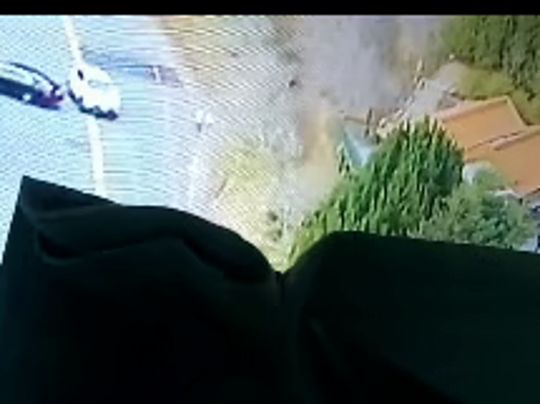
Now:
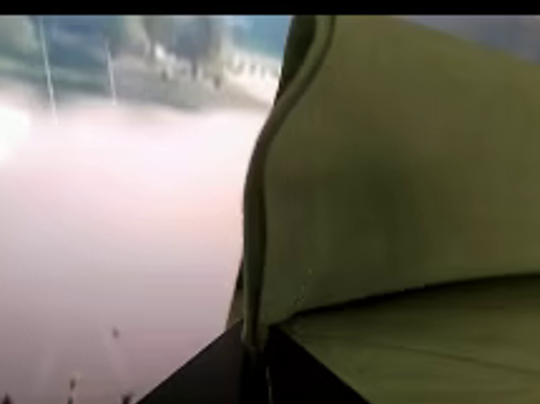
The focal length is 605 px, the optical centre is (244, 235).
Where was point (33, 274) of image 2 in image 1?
out of view
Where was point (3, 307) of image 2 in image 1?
out of view
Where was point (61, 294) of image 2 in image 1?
out of view
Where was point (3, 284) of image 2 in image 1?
out of view
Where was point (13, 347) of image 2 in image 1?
out of view
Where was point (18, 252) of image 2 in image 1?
out of view
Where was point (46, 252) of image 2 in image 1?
out of view
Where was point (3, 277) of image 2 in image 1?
out of view
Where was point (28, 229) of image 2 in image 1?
out of view
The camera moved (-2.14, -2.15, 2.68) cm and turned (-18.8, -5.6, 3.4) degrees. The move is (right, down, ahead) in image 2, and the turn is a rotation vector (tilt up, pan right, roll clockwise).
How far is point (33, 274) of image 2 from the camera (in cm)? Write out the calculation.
Same point in image 1: out of view, so can't triangulate
Estimated depth ≈ 20.9 cm
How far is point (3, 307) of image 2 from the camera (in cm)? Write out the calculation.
Same point in image 1: out of view, so can't triangulate
Estimated depth ≈ 21.1 cm
